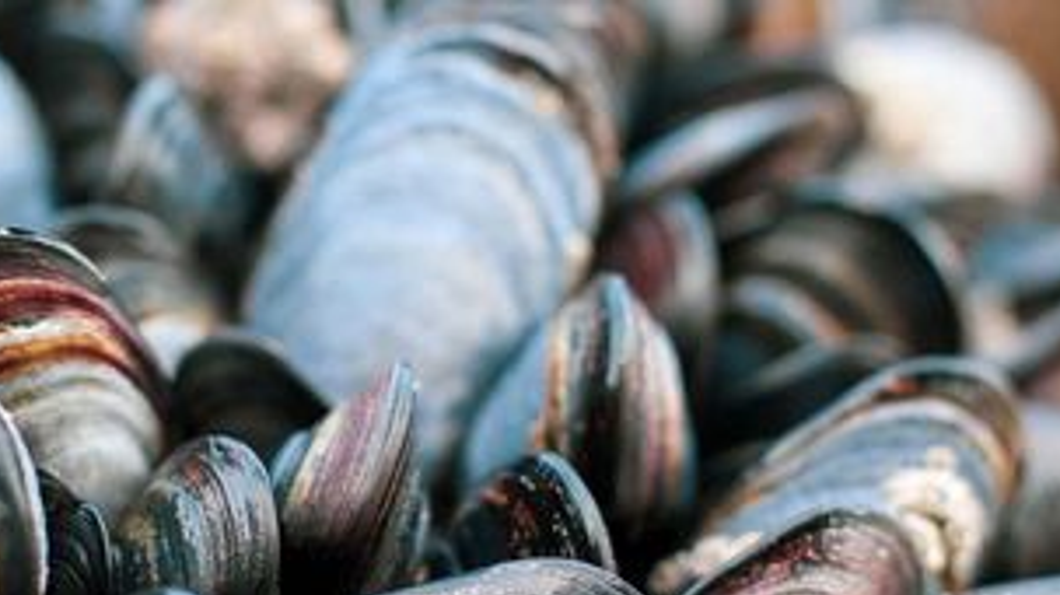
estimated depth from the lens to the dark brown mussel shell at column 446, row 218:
47.9 centimetres
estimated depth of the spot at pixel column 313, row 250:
48.3 centimetres
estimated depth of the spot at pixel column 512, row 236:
48.2 centimetres
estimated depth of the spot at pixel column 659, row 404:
43.1 centimetres
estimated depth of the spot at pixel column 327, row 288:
47.6 centimetres
